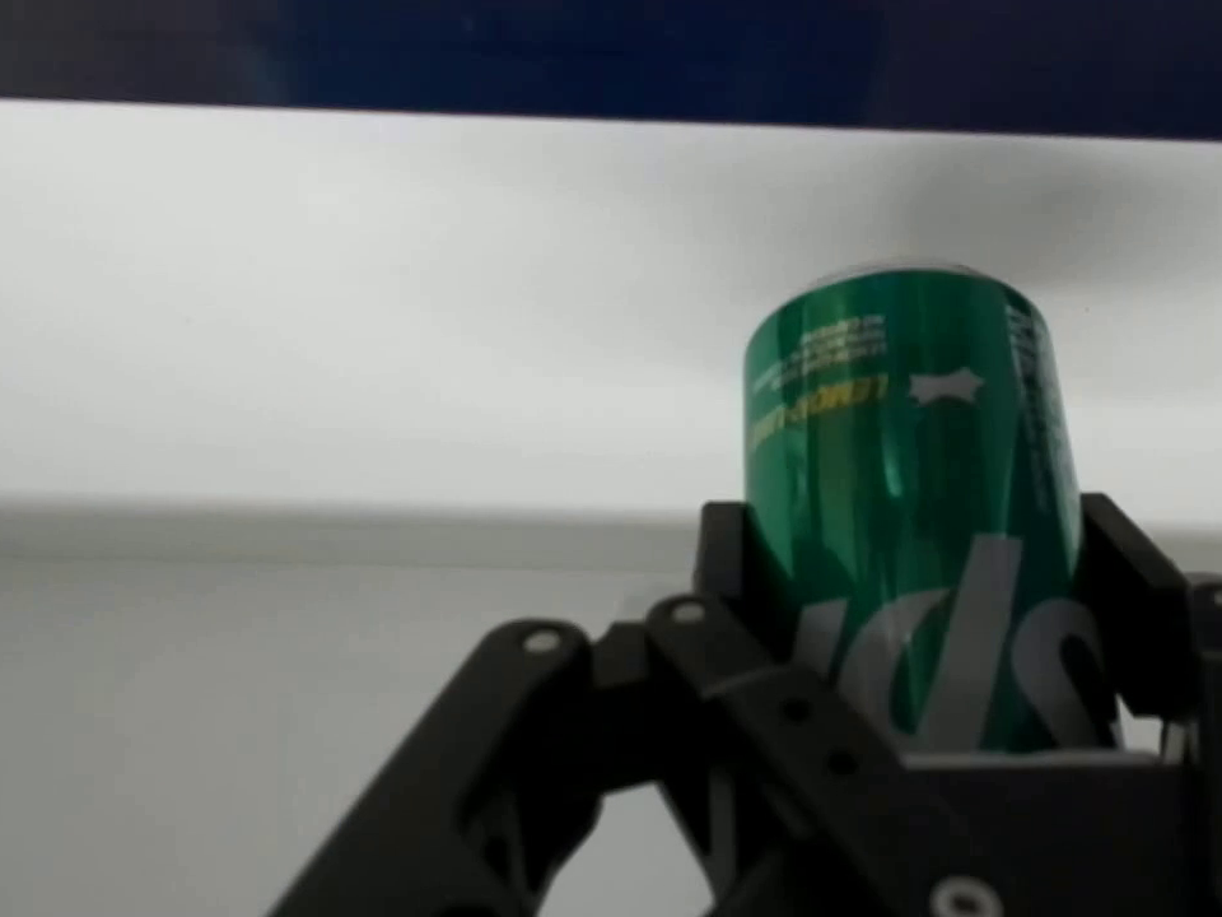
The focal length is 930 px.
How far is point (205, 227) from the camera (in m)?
0.255
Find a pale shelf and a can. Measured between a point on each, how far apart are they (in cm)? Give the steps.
Pale shelf: pixel (357, 319), depth: about 29.3 cm
Can: pixel (910, 446), depth: about 13.9 cm
Offset in the image plane: about 15.1 cm
Depth offset = 29.3 - 13.9 = 15.4 cm
Straight-line distance = sqrt(offset in the image plane^2 + depth offset^2) = sqrt(15.1^2 + 15.4^2) = 21.6 cm
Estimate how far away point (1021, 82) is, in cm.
22.9
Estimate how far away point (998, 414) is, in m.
0.143
